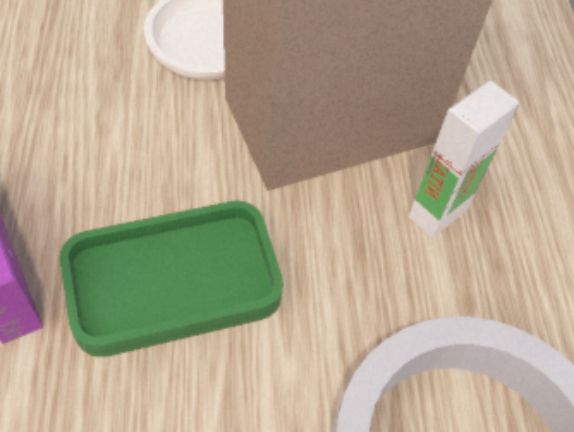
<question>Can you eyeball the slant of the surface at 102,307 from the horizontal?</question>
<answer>0 deg</answer>
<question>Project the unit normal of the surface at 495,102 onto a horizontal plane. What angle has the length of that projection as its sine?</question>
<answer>0 deg</answer>
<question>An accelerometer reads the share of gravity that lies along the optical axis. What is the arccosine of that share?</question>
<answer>34 deg</answer>
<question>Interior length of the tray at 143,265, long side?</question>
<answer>76 millimeters</answer>
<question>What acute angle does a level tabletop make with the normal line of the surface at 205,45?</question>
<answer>90 deg</answer>
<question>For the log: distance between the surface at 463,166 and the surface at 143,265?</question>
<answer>132 millimeters</answer>
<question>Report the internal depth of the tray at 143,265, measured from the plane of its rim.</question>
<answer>8 millimeters</answer>
